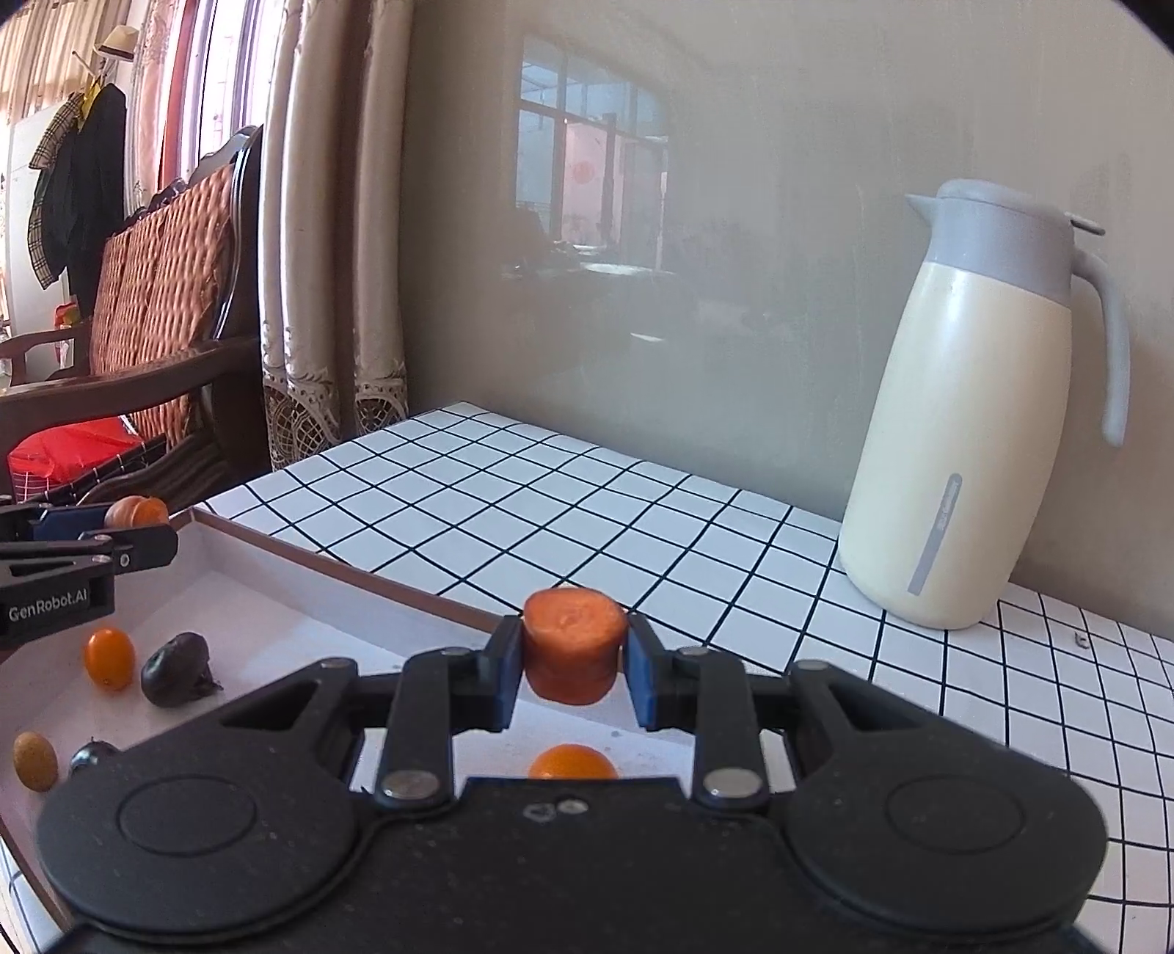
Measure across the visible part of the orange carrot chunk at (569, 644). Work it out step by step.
Physical span ≈ 3.2 cm
Edge pixels: (557, 702), (582, 587)
Apparent span = √((582 − 557)² + (702 − 587)²) = 118 px
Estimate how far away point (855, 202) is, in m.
0.34
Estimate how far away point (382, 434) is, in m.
0.52
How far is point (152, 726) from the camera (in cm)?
18.9
